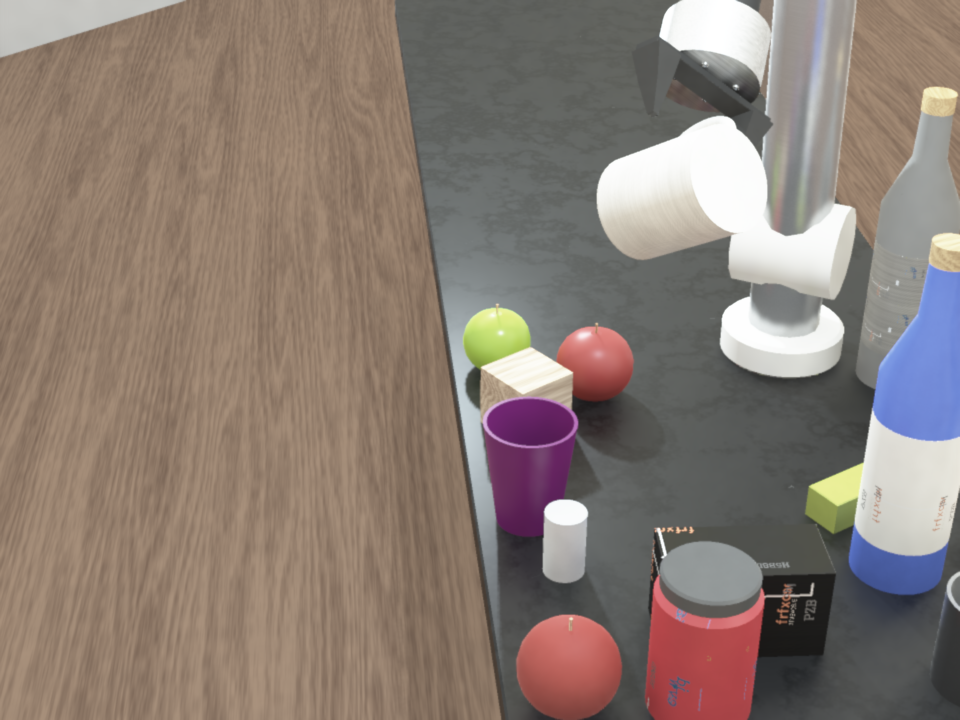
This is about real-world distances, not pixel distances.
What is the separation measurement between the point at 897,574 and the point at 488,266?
67.4 centimetres

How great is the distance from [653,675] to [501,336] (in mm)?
491

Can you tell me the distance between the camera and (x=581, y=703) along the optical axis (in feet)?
3.56

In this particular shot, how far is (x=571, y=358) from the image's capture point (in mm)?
1470

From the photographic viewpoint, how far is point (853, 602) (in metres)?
1.24

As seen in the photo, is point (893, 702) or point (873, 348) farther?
point (873, 348)

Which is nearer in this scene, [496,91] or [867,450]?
[867,450]

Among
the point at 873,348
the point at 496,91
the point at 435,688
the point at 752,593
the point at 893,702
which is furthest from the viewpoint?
the point at 496,91

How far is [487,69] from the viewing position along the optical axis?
232.9 centimetres

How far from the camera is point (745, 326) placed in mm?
1564

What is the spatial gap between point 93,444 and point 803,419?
150.6cm

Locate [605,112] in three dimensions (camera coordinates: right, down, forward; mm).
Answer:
(179, -353, 2176)

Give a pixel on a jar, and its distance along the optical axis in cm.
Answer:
(704,634), 104.9 cm

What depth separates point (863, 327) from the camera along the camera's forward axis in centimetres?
152.4

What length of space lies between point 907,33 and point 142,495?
9.839ft

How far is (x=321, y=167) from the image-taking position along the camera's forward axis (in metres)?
3.66

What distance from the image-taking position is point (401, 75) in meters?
4.21

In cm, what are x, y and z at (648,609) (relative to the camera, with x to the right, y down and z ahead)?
(13.6, 20.1, 122.8)

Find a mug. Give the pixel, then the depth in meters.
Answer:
(683,191), 1.060 meters
